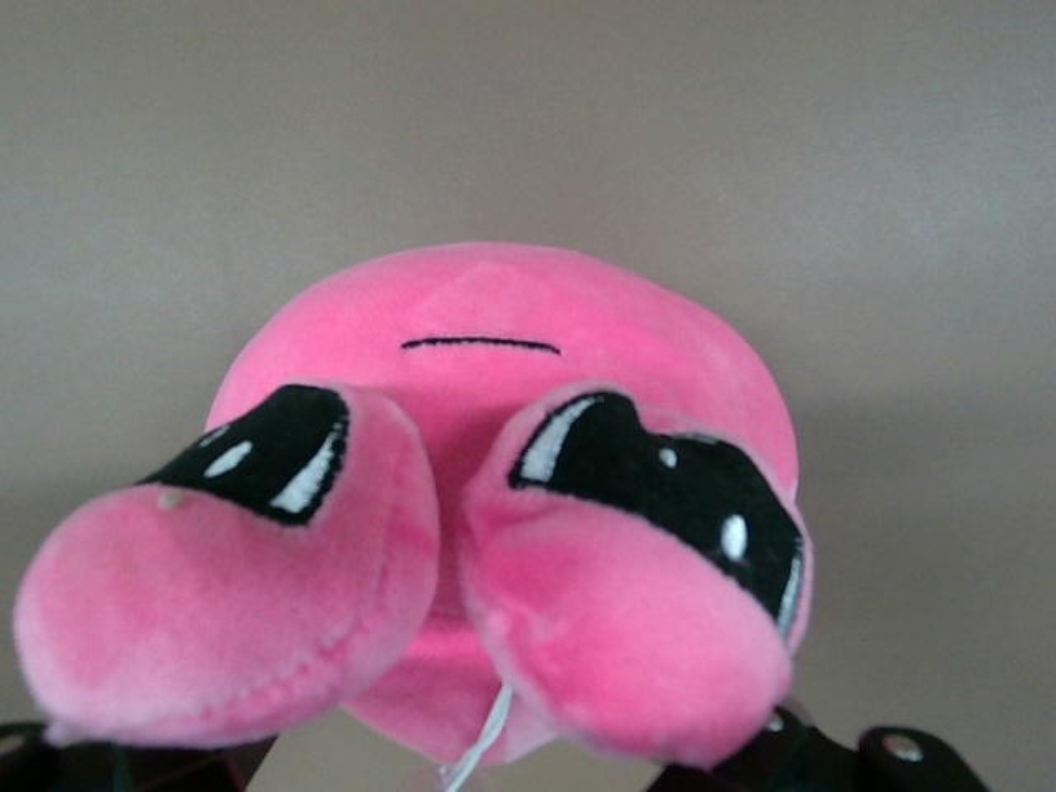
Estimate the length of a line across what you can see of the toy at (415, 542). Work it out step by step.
Actual size: about 13.1 cm
Endpoints: (405, 743), (431, 250)
Size in the image = sqrt((431 - 405)^2 + (743 - 250)^2) = 494 px
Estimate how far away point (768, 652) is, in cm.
9.7
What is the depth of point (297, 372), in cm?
16.1
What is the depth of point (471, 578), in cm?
11.0
